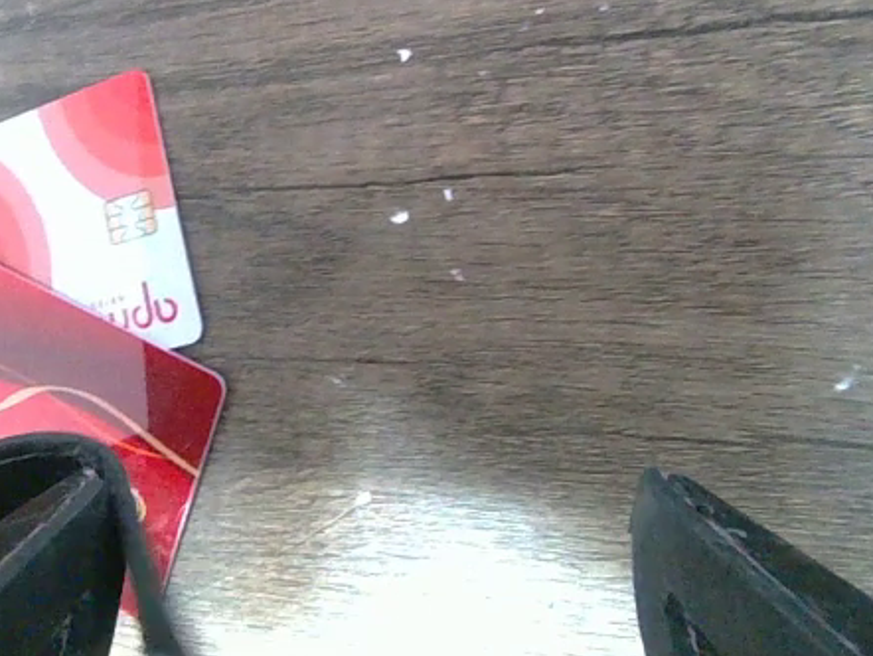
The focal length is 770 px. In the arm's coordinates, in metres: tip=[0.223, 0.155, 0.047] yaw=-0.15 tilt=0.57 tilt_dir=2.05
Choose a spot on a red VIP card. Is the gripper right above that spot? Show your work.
Red VIP card: at (4, 358)
Where the gripper would land: (451, 454)
Offset right in the picture ≈ -0.096 m
Offset up in the picture ≈ 0.011 m
Picture right, in the arm's axes = (cos(yaw), sin(yaw)) = (cos(-0.15), sin(-0.15)) = (0.989, -0.149)
Picture up, in the arm's axes = (-sin(yaw), cos(yaw)) = (0.149, 0.989)
Move = offset right × picture right + offset up × picture up = -0.096 × (0.989, -0.149) + 0.011 × (0.149, 0.989) = (-0.093, 0.025) m
Goal = tip + move = (0.223, 0.155) + (-0.093, 0.025) = (0.130, 0.180) m
Length of the move = √((-0.093)² + 0.025²) = 0.096 m
Lined up (within 0.02 m)? 0.096 ≥ 0.02, so no
